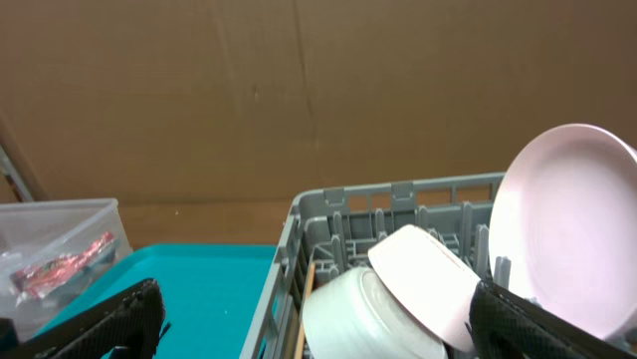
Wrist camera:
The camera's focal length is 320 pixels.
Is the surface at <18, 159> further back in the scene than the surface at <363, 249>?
yes
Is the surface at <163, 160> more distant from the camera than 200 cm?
no
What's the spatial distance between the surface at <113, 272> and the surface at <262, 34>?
46.1 cm
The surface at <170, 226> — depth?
64.8 cm
